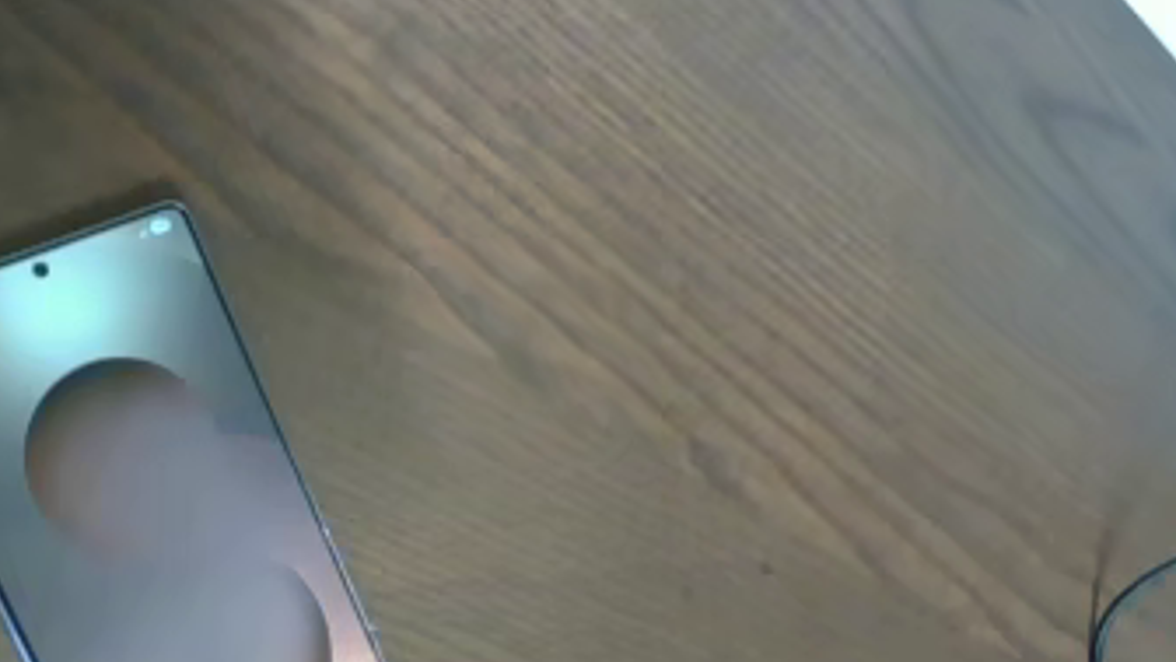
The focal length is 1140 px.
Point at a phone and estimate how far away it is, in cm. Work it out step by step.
Position in the image: (68, 362)
Edges: (15, 637), (312, 504)
Span in the image = √((312 - 15)² + (637 - 504)²) = 325 px
Real span ≈ 7.5 cm
Distance from the camera = focal length · real span / span in the image = 1140 · 7.5 / 325 = 26.3 cm
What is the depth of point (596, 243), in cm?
36.3
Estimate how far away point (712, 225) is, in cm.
39.3
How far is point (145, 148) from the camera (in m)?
0.282
